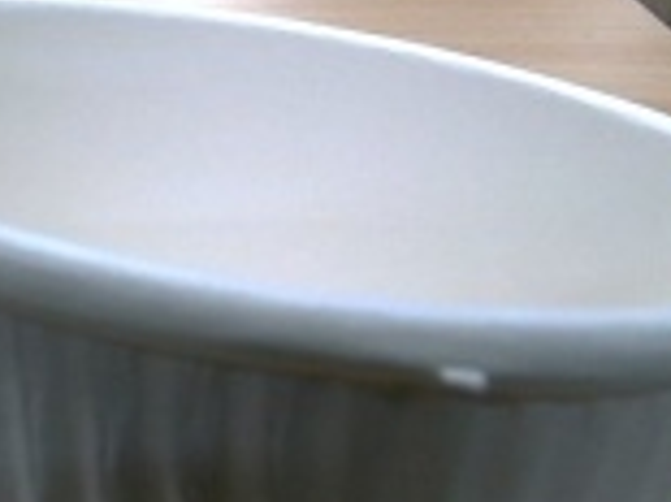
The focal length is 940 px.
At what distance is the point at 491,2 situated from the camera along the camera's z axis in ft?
1.116

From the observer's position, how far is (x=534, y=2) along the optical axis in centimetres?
34.3

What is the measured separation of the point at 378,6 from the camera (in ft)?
1.076

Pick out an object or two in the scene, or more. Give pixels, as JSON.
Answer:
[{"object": "cup", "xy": [253, 443]}]

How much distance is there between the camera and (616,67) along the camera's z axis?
1.012 ft
